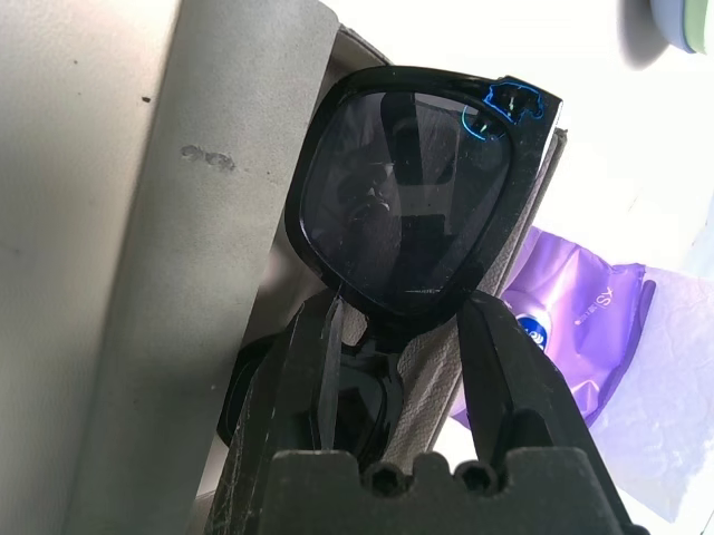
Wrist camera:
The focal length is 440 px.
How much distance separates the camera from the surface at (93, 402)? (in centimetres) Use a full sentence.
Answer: From the viewpoint of this photo, the surface at (93, 402) is 10.8 centimetres away.
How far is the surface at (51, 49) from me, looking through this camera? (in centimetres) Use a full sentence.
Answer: The camera sees the surface at (51, 49) at a depth of 7.8 centimetres.
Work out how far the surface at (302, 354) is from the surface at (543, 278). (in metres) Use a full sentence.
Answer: The segment joining the surface at (302, 354) and the surface at (543, 278) has a length of 0.166 metres.
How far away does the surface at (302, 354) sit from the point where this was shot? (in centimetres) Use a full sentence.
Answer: Looking through the camera, the surface at (302, 354) is about 9.2 centimetres away.
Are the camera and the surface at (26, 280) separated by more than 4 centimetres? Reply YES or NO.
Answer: YES
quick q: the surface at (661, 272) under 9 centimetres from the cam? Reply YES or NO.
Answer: NO
